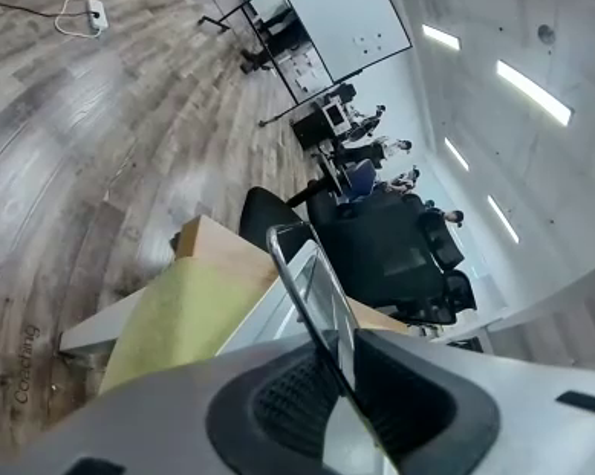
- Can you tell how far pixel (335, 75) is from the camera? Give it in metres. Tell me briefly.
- From the viewpoint of this photo, pixel (335, 75) is 2.00 m away.
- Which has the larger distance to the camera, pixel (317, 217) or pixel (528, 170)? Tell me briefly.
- Between pixel (317, 217) and pixel (528, 170), the object deeper in the scene is pixel (528, 170).
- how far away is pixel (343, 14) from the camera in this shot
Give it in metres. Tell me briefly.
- The distance between the lens and pixel (343, 14) is 1.62 m.
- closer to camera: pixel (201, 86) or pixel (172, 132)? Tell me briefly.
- For pixel (201, 86) versus pixel (172, 132), closer to the camera is pixel (172, 132).
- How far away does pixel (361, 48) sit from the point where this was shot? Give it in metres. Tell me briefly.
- Pixel (361, 48) appears at a camera distance of 1.80 m.
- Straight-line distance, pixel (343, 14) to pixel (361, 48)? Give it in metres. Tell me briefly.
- Pixel (361, 48) lies at a distance from pixel (343, 14) of about 0.39 m.
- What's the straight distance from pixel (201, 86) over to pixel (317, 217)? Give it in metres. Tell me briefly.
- A straight line from pixel (201, 86) to pixel (317, 217) would be 1.37 m long.
